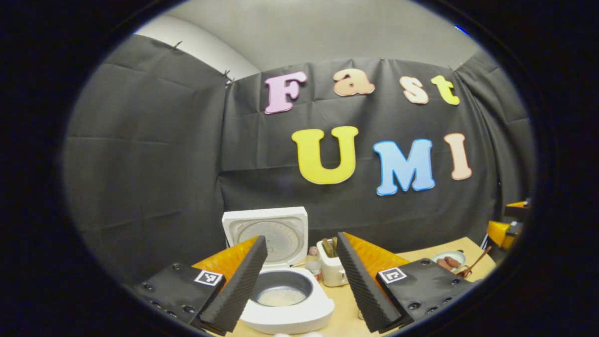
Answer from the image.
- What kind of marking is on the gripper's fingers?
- Each finger has a square black-and-white printed marker on it.
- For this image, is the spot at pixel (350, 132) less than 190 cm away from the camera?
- yes
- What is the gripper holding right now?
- Nothing, its jaws are open
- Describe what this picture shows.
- An open gripper is facing a white rice cooker with its lid up on a wooden table, in front of a black curtain with colourful letters spelling "Fast UMI".
